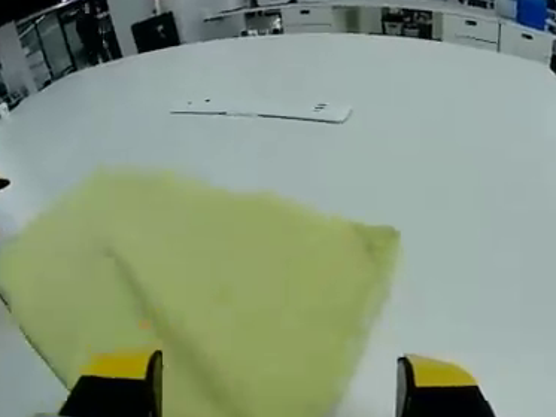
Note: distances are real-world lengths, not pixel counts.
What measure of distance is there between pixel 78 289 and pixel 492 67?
0.813 meters

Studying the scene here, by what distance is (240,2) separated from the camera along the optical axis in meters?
2.204

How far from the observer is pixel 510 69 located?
528mm

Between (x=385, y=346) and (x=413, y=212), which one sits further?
(x=413, y=212)

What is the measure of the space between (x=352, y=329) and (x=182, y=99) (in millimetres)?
514

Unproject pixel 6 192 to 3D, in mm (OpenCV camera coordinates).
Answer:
(-481, -29, 405)

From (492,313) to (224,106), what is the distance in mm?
446

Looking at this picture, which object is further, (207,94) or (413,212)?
(207,94)

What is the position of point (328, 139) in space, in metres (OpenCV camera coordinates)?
(0.058, -0.079, 0.349)

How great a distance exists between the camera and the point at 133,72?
888 millimetres

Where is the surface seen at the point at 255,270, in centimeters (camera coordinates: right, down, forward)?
(-1.6, 4.4, 21.8)

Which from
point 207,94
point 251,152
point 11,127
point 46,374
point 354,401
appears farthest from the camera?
point 11,127

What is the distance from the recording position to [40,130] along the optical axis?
0.644 metres

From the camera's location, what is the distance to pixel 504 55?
61.9 centimetres

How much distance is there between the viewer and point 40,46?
418.5cm

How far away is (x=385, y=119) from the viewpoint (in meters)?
0.370

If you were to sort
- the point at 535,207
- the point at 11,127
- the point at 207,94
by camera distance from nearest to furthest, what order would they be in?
the point at 535,207
the point at 207,94
the point at 11,127

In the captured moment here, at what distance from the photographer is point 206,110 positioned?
46.7cm

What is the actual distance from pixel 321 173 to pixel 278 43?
26.41 inches

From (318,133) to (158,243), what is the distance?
0.718 feet

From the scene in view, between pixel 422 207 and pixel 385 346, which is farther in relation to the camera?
pixel 422 207

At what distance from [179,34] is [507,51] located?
2.567 m

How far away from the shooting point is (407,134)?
0.337 meters
